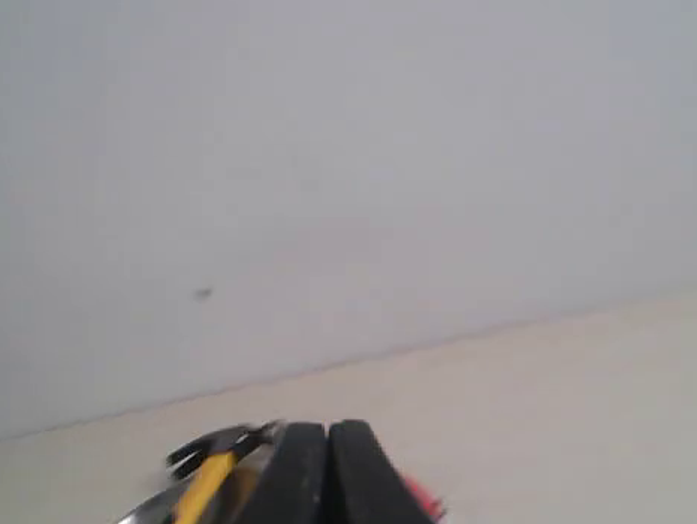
depth of pixel (427,54)
Measure in centimeters.

63.0cm

What's the distance to pixel (277,271) from the camera position in centimeters?

74.7cm

Length of the straight line joining pixel (380,398) and pixel (226,71) in centimeters?

33.7cm

Estimate how far from the lens pixel (555,282) is. Measure in centimeters.

70.4cm

Would you say pixel (380,398) lies more than 90cm from where the camera is?

No

Looking at this photo, what's the depth of pixel (497,394) in centimeters?

64.7cm

Work out how far pixel (160,160) is from the camera's viewpoint. Measure in centimeters.

70.8cm

How far is pixel (427,54) away from pixel (497,394) in centimeters?

29.8cm

